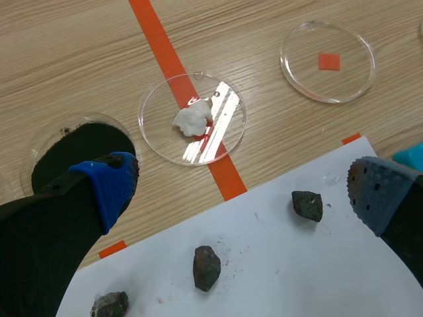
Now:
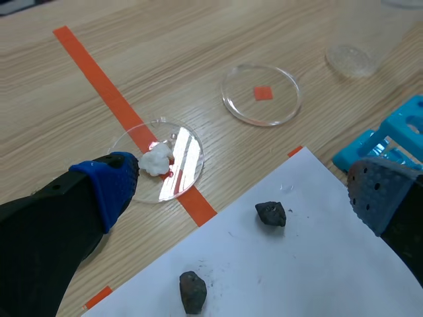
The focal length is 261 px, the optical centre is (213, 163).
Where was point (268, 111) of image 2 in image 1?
[330, 84]
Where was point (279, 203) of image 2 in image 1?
[318, 195]
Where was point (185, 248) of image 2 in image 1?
[206, 220]
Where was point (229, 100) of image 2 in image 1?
[286, 63]
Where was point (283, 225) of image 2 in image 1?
[318, 221]
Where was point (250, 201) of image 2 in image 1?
[286, 186]
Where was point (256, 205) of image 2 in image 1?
[293, 192]
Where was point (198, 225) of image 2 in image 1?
[225, 199]
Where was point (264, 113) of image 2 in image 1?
[325, 86]
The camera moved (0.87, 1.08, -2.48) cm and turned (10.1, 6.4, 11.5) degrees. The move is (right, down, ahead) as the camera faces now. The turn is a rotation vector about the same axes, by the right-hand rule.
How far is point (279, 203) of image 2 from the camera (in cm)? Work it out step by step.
Same point in image 1: (318, 195)
Lens distortion: small
Corrected for the turn = (318, 195) rotated by (-10.1, -6.4, -11.5) degrees = (297, 222)
Disparity in y = 222 - 203 = 19 px
Pixels from centre = 222 - 163 = 59 px
Depth = (focal length * move down - pixels from centre * move ahead) / disparity = (261 * 1.08 - 59 * (-2.48)) / 19 = (281.88 - (-146.32)) / 19 = 428.2 / 19 = 22.5 cm
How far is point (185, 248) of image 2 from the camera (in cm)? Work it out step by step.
Same point in image 1: (206, 220)
Lens distortion: small
Corrected for the turn = (206, 220) rotated by (-10.1, -6.4, -11.5) degrees = (193, 274)
Disparity in y = 274 - 248 = 26 px
Pixels from centre = 274 - 163 = 111 px
Depth = (focal length * move down - pixels from centre * move ahead) / disparity = (261 * 1.08 - 111 * (-2.48)) / 26 = (281.88 - (-275.28)) / 26 = 557.16 / 26 = 21.4 cm
